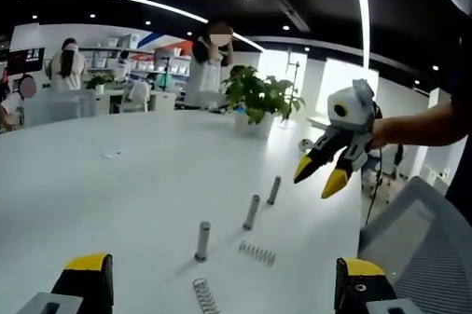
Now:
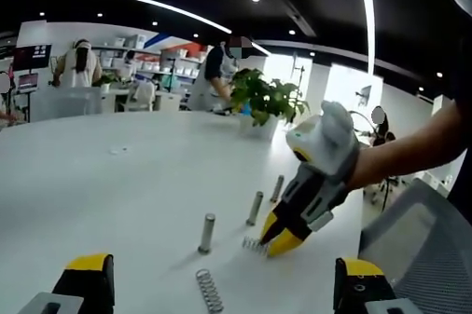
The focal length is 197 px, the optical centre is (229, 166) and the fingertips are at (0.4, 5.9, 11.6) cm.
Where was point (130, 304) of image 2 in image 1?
[128, 312]
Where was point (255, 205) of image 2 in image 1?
[251, 209]
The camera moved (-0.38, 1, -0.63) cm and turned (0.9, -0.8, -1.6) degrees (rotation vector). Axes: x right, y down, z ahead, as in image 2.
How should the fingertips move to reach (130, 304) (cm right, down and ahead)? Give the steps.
In image 1: (128, 312)
Lens distortion: too large to triangulate
Depth by eye ≈ 13.9 cm
Right of the camera ≈ -9.6 cm
Down from the camera ≈ 13.4 cm
Offset = (right, down, depth) − fingertips = (-9.6, 13.4, 13.9) − (0.4, 5.9, 11.6) = (-10.0, 7.5, 2.3) cm
Is that point where the fingertips would close? no
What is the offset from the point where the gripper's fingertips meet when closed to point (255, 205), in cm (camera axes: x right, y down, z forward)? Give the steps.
In image 1: (251, 209)
Lens distortion: small
Corrected for the turn = (251, 209) rotated by (-0.9, 0.8, 1.6) degrees = (253, 213)
Parallax in y = 213 − 205 = 8 px, too small to triangulate
Depth by eye ≈ 29.7 cm
Right of the camera = (x − centre x) × depth / focal length = (255 − 229) × 29.7 / 197 = 3.9 cm
Down from the camera = (y − centre y) × depth / focal length = (205 − 166) × 29.7 / 197 = 5.9 cm
Offset = (right, down, depth) − fingertips = (3.9, 5.9, 29.7) − (0.4, 5.9, 11.6) = (3.5, 0.0, 18.1) cm
Is that point where the fingertips would close? no
